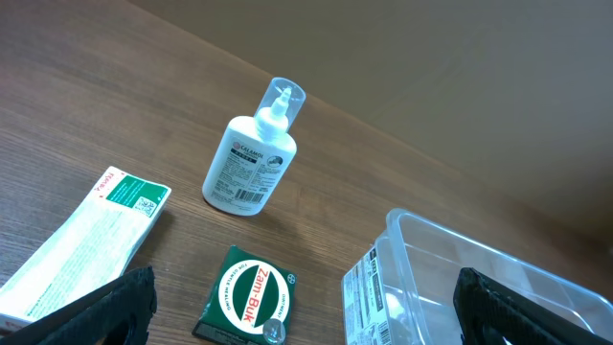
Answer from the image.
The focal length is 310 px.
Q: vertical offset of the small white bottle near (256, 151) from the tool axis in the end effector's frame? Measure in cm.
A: Down: 2.6 cm.
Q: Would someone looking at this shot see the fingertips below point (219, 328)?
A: No.
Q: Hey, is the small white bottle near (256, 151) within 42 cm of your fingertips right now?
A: Yes.
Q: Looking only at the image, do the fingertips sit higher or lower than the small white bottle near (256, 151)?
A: Lower.
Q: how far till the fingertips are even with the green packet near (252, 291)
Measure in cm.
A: ~9.9 cm.
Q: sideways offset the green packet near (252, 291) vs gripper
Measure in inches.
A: Left: 1.6 in.
